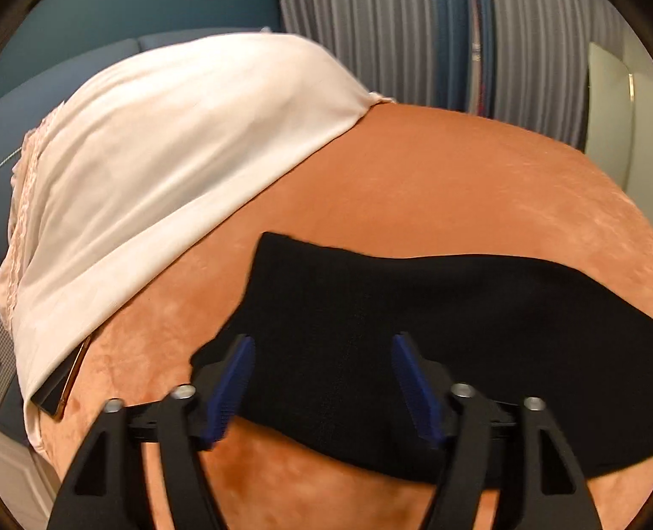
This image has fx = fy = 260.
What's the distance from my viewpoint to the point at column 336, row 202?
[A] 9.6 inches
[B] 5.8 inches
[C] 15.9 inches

C

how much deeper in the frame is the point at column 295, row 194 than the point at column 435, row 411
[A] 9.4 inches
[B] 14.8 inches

B

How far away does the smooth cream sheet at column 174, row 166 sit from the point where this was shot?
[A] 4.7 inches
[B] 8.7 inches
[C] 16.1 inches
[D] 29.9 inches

C

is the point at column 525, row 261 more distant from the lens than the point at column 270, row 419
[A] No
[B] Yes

B

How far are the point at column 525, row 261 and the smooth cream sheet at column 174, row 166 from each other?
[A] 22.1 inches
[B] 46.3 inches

A

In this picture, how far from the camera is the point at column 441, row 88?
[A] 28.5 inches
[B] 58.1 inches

B

